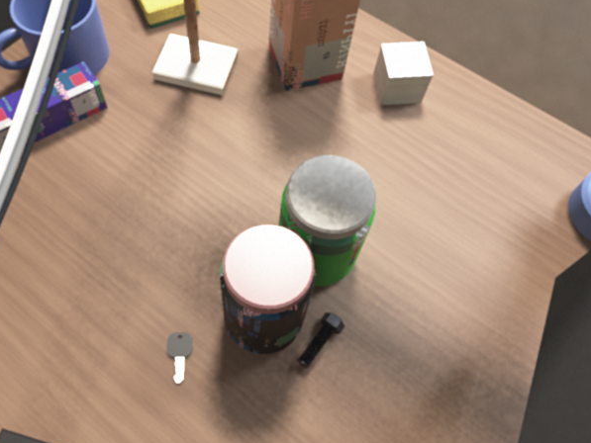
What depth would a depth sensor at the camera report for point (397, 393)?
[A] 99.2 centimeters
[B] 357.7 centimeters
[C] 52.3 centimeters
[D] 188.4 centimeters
C
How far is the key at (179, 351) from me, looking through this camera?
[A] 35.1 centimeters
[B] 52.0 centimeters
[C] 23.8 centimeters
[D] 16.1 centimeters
B
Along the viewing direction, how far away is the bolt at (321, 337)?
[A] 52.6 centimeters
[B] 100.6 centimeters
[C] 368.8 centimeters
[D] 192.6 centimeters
A
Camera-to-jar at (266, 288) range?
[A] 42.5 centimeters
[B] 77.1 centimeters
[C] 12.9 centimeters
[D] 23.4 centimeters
A
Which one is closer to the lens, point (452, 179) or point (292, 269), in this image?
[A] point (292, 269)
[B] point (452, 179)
A
